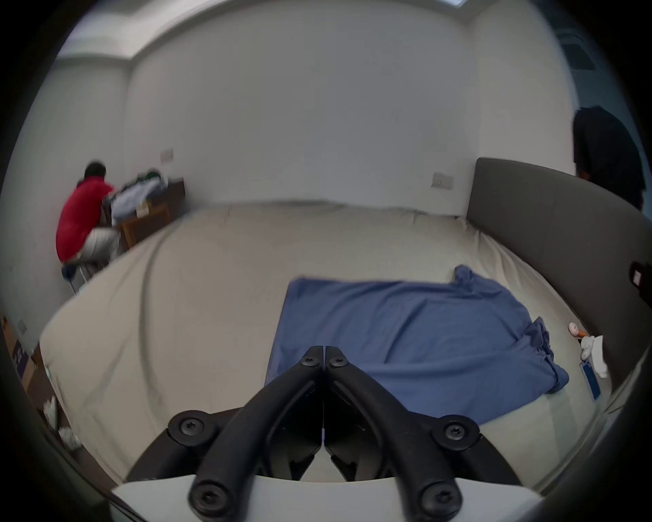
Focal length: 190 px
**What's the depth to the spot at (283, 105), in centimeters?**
Roughly 97.6cm.

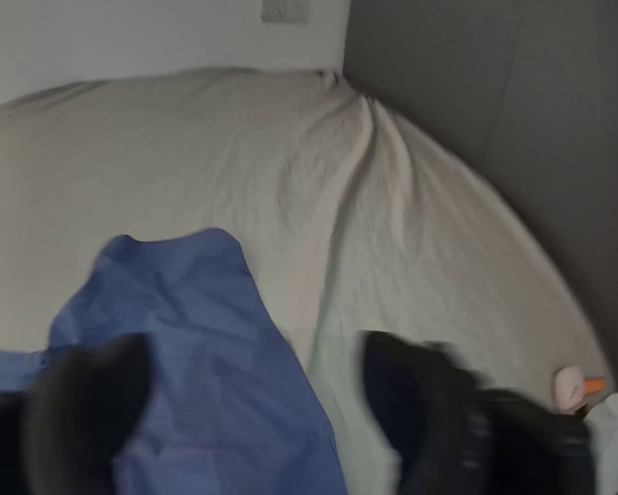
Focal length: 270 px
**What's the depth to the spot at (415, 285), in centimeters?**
Roughly 27.8cm.

